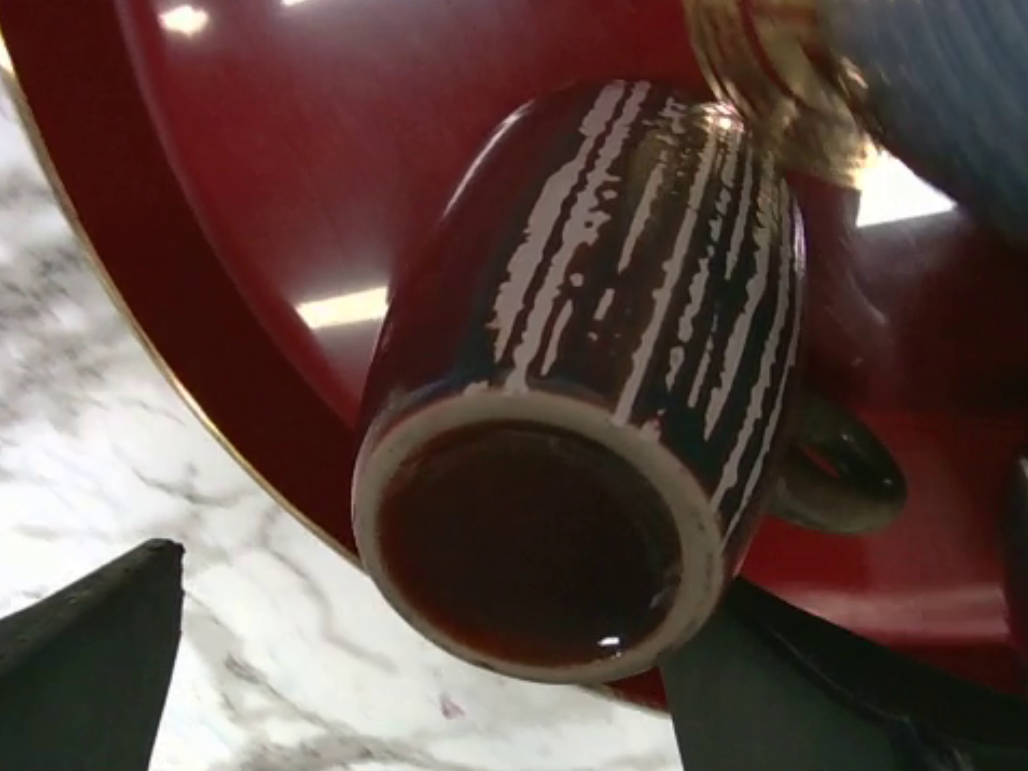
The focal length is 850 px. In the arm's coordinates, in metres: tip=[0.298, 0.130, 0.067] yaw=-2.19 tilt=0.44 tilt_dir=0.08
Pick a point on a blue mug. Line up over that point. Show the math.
Blue mug: pixel (966, 46)
Where the gripper would land: (485, 421)
Gap right in the picture ≈ 0.061 m
Gap up in the picture ≈ 0.085 m
Picture right, in the arm's axes = (cos(yaw), sin(yaw)) = (cos(-2.19), sin(-2.19)) = (-0.580, -0.814)
Picture up, in the arm's axes = (-sin(yaw), cos(yaw)) = (0.814, -0.580)
Move = gap right × picture right + gap up × picture up = 0.061 × (-0.580, -0.814) + 0.085 × (0.814, -0.580) = (0.034, -0.099) m
Target = tip + move = (0.298, 0.130) + (0.034, -0.099) = (0.332, 0.031) m
Length of the move = √(0.034² + (-0.099)²) = 0.105 m
Lined up before moving (within 0.02 m)? 0.105 ≥ 0.02, so no
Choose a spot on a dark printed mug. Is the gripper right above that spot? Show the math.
Dark printed mug: pixel (582, 401)
Where the gripper would land: (485, 421)
Gap right in the picture ≈ 0.031 m
Gap up in the picture ≈ 0.053 m
Picture right, in the arm's axes = (cos(yaw), sin(yaw)) = (cos(-2.19), sin(-2.19)) = (-0.580, -0.814)
Picture up, in the arm's axes = (-sin(yaw), cos(yaw)) = (0.814, -0.580)
Move = gap right × picture right + gap up × picture up = 0.031 × (-0.580, -0.814) + 0.053 × (0.814, -0.580) = (0.025, -0.056) m
Target = tip + move = (0.298, 0.130) + (0.025, -0.056) = (0.323, 0.074) m
Length of the move = √(0.025² + (-0.056)²) = 0.061 m
Lined up (within 0.02 m)? 0.061 ≥ 0.02, so no
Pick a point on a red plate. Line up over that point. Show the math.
Red plate: pixel (261, 104)
Where the gripper would land: (485, 421)
Gap right in the picture ≈ -0.044 m
Gap up in the picture ≈ 0.067 m
Picture right, in the arm's axes = (cos(yaw), sin(yaw)) = (cos(-2.19), sin(-2.19)) = (-0.580, -0.814)
Picture up, in the arm's axes = (-sin(yaw), cos(yaw)) = (0.814, -0.580)
Move = gap right × picture right + gap up × picture up = -0.044 × (-0.580, -0.814) + 0.067 × (0.814, -0.580) = (0.080, -0.003) m
Target = tip + move = (0.298, 0.130) + (0.080, -0.003) = (0.378, 0.127) m
Length of the move = √(0.080² + (-0.003)²) = 0.080 m
Lined up before moving (within 0.02 m)? 0.080 ≥ 0.02, so no
